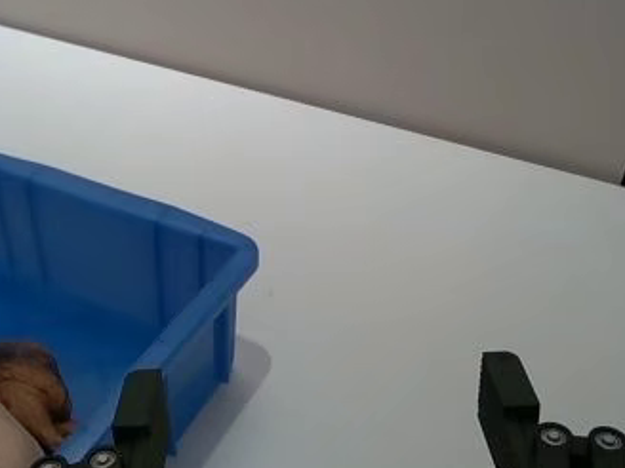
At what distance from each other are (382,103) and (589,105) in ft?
0.502

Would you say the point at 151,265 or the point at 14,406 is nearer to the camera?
the point at 14,406

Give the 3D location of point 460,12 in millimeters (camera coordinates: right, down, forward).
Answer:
(103, -156, 519)

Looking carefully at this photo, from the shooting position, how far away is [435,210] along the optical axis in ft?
1.620

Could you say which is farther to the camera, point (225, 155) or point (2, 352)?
point (225, 155)

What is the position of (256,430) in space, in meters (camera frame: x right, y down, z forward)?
(-0.025, 0.089, 0.343)

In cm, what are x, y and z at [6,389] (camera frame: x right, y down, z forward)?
(-12.3, 6.2, 30.2)

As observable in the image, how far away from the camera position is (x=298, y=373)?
372 mm

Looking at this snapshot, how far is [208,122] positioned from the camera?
1.848 ft

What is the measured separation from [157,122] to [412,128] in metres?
0.196

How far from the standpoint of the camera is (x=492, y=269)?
17.63 inches

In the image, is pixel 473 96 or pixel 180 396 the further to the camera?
pixel 473 96

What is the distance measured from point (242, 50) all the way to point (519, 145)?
232mm

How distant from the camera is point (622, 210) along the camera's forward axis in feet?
1.673

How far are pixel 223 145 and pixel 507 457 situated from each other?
1.348ft

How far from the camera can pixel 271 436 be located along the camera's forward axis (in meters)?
0.341

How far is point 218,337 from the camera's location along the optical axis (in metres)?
0.339

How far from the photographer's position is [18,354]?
0.322 metres

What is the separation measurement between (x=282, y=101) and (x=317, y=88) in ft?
0.097

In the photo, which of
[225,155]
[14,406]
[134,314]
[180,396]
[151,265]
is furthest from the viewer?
[225,155]

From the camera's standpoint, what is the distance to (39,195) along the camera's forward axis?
0.368 metres

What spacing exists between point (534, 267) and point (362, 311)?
0.115m

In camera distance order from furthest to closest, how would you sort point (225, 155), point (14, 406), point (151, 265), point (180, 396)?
point (225, 155) → point (151, 265) → point (180, 396) → point (14, 406)
